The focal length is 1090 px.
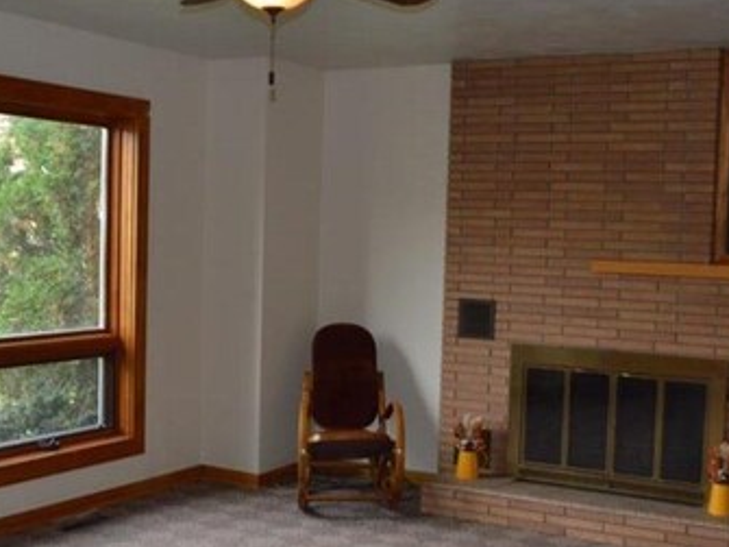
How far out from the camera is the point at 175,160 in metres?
6.49

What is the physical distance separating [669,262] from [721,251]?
28 centimetres

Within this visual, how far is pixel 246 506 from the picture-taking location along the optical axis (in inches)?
240

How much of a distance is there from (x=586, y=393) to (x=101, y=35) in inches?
129

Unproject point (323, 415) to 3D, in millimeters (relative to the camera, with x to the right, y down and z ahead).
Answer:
(-247, 846, 6493)

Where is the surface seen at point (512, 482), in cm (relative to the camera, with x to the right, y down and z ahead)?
(84, 118, 612)

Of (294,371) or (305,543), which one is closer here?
(305,543)

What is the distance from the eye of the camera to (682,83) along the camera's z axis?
585 centimetres

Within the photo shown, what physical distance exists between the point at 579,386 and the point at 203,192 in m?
2.55

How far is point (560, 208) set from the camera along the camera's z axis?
20.3 ft

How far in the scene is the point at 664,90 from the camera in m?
5.90

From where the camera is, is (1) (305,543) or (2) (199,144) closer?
(1) (305,543)

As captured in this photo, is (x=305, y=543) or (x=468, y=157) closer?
(x=305, y=543)

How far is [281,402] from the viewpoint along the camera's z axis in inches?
267

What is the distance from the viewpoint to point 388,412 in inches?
248

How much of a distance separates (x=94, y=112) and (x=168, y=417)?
72.7 inches

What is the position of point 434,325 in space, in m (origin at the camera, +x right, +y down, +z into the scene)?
(0.43, 0.32, 6.68)

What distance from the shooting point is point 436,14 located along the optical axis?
16.4 ft

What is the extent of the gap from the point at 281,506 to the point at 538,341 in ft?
5.70

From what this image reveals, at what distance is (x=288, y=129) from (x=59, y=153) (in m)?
1.47

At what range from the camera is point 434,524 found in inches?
230
